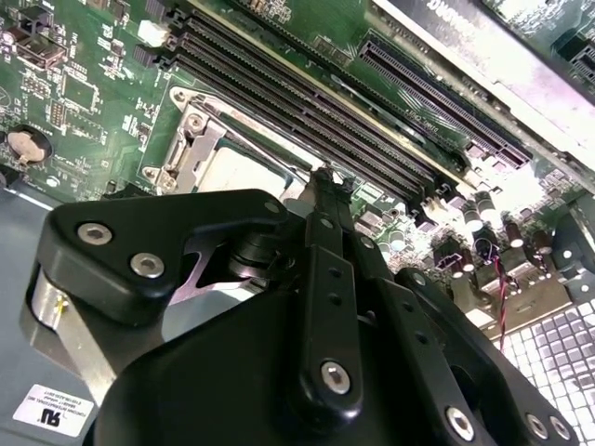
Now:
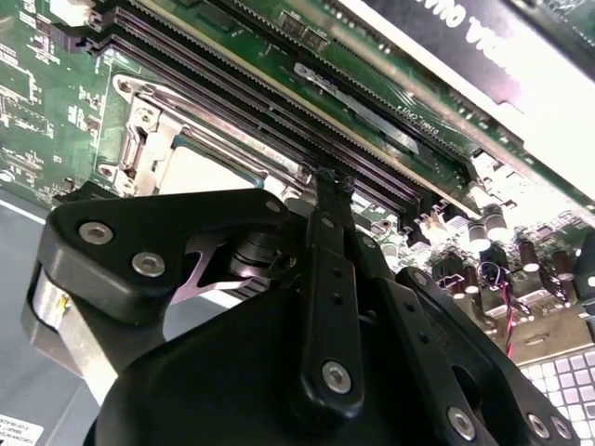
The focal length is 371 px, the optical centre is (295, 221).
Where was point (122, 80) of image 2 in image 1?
[177, 91]
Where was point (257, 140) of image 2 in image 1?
[289, 141]
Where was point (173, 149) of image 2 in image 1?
[216, 150]
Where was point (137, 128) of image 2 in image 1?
[185, 133]
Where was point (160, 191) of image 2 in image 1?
[197, 190]
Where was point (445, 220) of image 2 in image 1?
[447, 201]
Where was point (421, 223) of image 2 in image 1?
[426, 206]
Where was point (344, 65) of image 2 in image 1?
[364, 77]
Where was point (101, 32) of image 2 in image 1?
[173, 52]
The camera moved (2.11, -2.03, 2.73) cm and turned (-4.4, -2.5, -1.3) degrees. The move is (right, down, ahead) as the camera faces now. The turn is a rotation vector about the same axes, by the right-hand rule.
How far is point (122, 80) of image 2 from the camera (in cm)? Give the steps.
Same point in image 1: (177, 91)
Lens distortion: small
Corrected for the turn = (177, 91) rotated by (4.4, 2.5, 1.3) degrees = (195, 57)
Disparity in x = 195 - 122 = 73 px
Pixels from centre = 195 - 295 = -100 px
Depth = (focal length * move right - pixels from centre * move ahead) / disparity = (371 * 2.11 - (-100) * 2.73) / 73 = (782.81 - (-273)) / 73 = 1055.81 / 73 = 14.5 cm
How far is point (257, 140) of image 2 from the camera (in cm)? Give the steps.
Same point in image 1: (289, 141)
Lens distortion: small
Corrected for the turn = (289, 141) rotated by (4.4, 2.5, 1.3) degrees = (307, 111)
Disparity in x = 307 - 257 = 50 px
Pixels from centre = 307 - 295 = 12 px
Depth = (focal length * move right - pixels from centre * move ahead) / disparity = (371 * 2.11 - 12 * 2.73) / 50 = (782.81 - 32.76) / 50 = 750.05 / 50 = 15.0 cm
